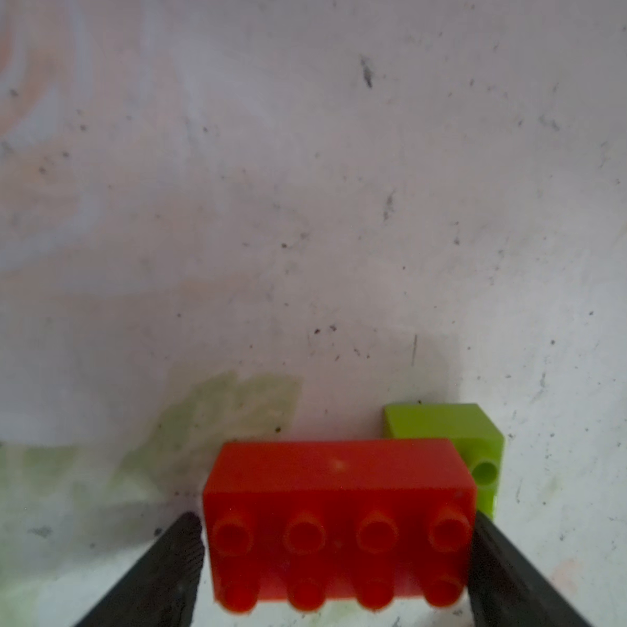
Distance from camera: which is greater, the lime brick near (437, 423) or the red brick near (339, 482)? The lime brick
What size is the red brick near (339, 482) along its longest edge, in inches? 2.4 in
